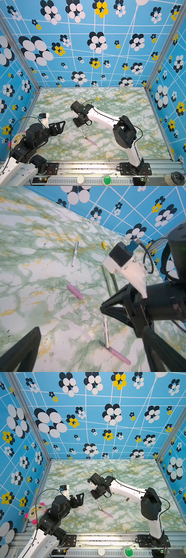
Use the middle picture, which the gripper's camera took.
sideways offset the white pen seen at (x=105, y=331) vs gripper Right by 45 mm
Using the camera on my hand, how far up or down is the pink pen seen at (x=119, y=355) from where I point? Down by 246 mm
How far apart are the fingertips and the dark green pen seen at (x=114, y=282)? 360 mm
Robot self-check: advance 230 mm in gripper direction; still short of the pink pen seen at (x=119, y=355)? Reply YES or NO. NO
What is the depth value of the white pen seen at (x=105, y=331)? 294 mm
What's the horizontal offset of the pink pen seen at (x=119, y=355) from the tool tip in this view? Right by 82 mm
